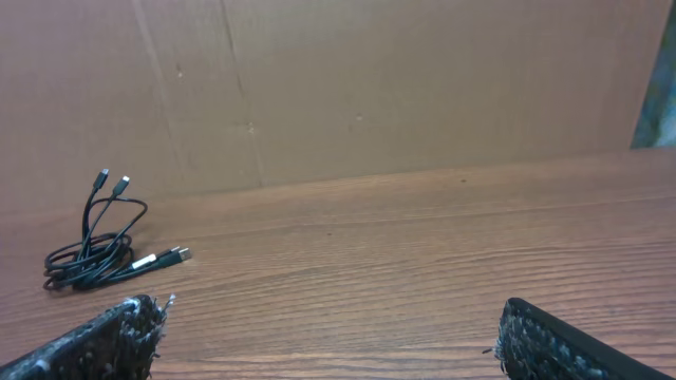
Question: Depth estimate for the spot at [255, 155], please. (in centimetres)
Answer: That's 62.2 centimetres.

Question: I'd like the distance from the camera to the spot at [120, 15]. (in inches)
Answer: Roughly 21.2 inches from the viewpoint.

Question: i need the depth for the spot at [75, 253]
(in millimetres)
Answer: Looks like 465 millimetres.

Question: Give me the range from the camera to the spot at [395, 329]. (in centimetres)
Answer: I'd estimate 31.2 centimetres.

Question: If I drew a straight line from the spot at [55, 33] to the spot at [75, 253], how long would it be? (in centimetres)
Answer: My estimate is 36.8 centimetres.

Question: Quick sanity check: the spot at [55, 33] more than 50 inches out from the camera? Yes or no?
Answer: no

